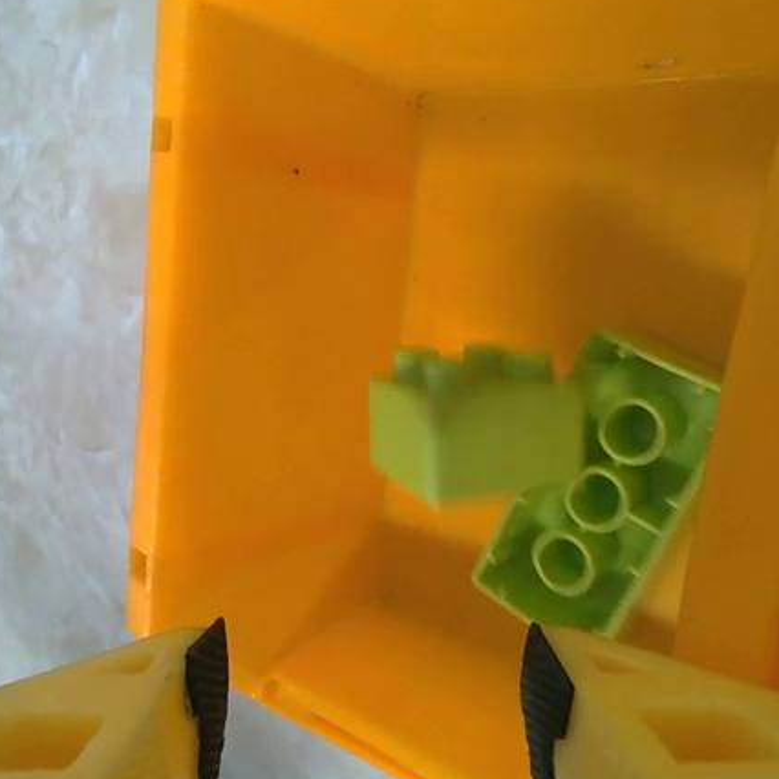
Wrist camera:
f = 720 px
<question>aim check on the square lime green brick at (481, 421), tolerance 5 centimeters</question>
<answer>yes</answer>
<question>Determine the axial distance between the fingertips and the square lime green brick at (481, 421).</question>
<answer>1.8 inches</answer>
